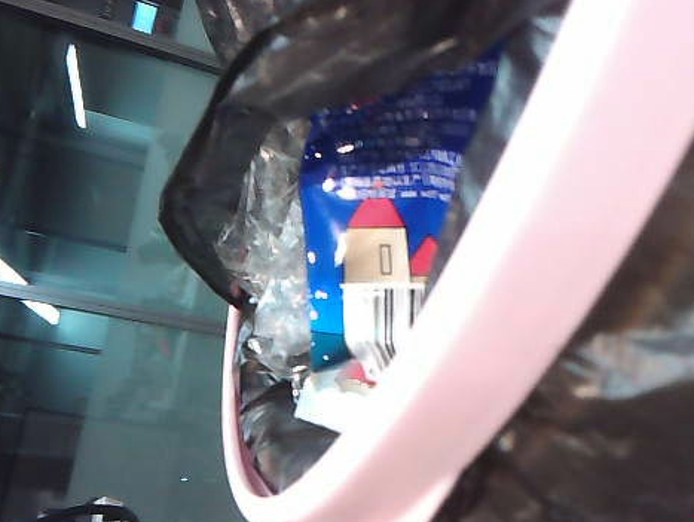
- farther of the spot at column 75, row 188 and the spot at column 265, row 439: spot at column 75, row 188
- depth of the spot at column 639, row 437 (cm): 7
- depth reading for the spot at column 202, row 487 (cm): 265
- real distance the spot at column 75, row 188 to the spot at column 265, row 439 (cm): 292
- the spot at column 676, row 219–the spot at column 202, row 487 distance (cm): 279
- the spot at column 37, row 9 depth value (cm): 281
